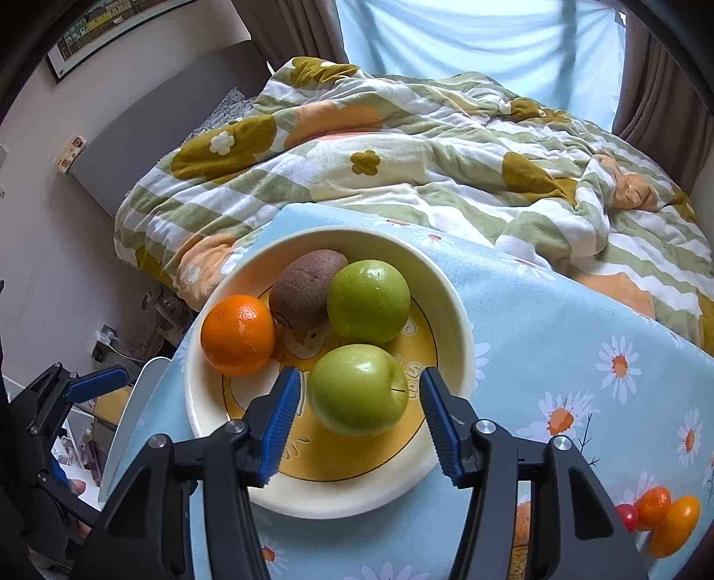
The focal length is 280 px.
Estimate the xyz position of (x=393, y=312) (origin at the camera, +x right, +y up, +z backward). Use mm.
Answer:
(21, -4, -155)

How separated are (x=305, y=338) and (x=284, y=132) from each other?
25.57 inches

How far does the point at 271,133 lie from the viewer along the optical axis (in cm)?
60.4

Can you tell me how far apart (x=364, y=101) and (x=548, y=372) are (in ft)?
2.343

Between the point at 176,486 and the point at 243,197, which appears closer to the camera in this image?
the point at 176,486

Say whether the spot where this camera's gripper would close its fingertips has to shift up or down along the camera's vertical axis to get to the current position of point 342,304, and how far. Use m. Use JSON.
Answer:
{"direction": "up", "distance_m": 0.037}

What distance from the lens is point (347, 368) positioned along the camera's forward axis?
0.125m

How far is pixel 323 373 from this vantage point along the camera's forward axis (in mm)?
128

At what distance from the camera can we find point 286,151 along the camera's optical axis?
635 millimetres

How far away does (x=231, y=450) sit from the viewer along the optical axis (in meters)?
0.065

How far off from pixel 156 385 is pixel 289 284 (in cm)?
16.2

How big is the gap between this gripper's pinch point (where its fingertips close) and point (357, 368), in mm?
8

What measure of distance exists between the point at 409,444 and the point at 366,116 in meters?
0.732

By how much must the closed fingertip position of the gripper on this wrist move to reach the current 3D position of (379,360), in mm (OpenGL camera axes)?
(10, 9, -2)

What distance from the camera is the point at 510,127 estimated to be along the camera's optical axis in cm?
60.0

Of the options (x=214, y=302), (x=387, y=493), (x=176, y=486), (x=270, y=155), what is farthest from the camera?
(x=270, y=155)

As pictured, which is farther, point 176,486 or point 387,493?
point 387,493

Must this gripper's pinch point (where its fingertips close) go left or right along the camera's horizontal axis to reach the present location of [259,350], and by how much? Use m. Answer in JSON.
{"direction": "left", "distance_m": 0.064}

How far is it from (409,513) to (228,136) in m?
0.858

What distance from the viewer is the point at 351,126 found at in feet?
2.003

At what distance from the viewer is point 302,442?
162mm

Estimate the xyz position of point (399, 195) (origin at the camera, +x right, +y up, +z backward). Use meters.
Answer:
(0.081, 0.213, -0.502)

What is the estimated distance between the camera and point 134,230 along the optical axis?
625 mm

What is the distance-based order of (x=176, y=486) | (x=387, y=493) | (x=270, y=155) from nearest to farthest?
(x=176, y=486), (x=387, y=493), (x=270, y=155)

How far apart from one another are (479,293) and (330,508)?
17.6 centimetres

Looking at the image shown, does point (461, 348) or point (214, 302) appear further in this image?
point (214, 302)

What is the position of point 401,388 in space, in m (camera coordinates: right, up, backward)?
(0.021, -0.041, -0.129)
